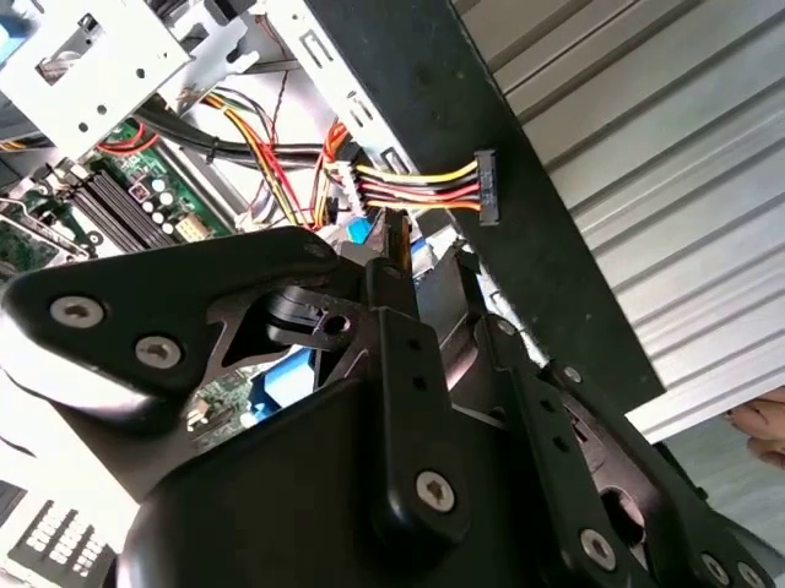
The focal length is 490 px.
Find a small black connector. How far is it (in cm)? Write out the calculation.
Position in the image: (486, 158)
Edges: (485, 149), (490, 224)
Apparent span = √((490 − 485)² + (224 − 149)²) = 75 px
Physical span ≈ 2.4 cm
Depth = focal length × physical span ÷ apparent span = 490 × 2.4 ÷ 75 = 15.7 cm
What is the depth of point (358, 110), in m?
0.164
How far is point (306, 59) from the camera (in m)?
0.160
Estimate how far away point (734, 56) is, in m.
0.313
